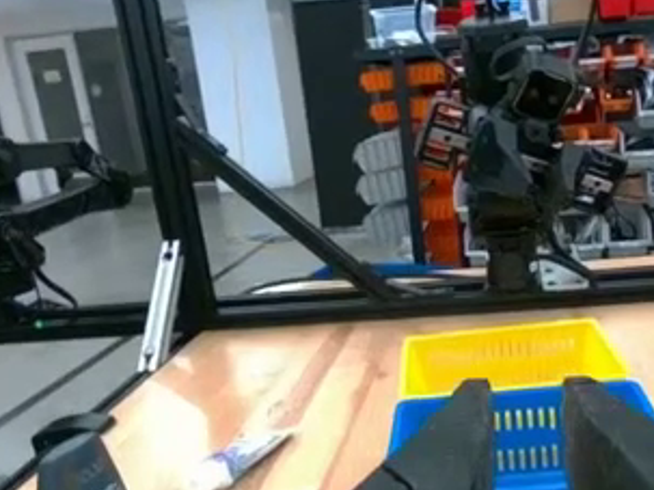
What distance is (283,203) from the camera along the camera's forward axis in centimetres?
77.2

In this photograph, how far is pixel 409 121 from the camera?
269.0 cm

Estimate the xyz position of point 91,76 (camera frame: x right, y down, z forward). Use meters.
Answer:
(-1.598, -1.163, 5.310)

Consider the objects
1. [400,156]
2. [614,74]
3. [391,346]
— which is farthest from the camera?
[400,156]

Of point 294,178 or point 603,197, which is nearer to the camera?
point 603,197

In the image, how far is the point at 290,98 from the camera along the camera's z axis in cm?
529.4

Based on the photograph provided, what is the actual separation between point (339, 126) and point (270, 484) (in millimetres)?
4413

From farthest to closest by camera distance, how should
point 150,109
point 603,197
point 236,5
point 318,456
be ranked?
point 236,5 → point 150,109 → point 603,197 → point 318,456

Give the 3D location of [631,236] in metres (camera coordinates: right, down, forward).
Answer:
(1.007, -0.032, 2.186)

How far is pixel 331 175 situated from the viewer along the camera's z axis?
4926mm

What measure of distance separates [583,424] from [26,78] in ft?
19.006

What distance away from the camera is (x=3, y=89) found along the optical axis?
17.719 ft

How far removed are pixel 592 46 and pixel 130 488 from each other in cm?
209.3

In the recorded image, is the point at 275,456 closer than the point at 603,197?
Yes

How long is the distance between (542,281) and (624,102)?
5.344ft

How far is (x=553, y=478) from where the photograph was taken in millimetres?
404

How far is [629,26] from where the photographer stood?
2.101 m

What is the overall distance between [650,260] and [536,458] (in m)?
0.501

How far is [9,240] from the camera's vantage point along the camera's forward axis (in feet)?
2.813

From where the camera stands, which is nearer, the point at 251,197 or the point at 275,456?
the point at 275,456

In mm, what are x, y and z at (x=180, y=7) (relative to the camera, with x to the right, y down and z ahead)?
(-997, -1667, 5287)

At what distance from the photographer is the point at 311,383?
2.057 feet
